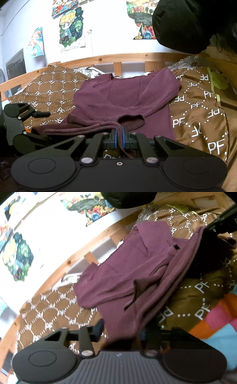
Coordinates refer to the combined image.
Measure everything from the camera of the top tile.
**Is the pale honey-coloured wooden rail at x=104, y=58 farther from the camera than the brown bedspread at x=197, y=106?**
Yes

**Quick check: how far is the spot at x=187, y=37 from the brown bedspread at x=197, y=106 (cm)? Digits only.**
23.4

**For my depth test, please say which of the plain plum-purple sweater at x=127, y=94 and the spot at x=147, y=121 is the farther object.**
plain plum-purple sweater at x=127, y=94

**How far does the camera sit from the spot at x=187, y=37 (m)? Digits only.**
0.274

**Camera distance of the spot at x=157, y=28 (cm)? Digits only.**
33.8

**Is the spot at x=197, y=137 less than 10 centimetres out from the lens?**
No

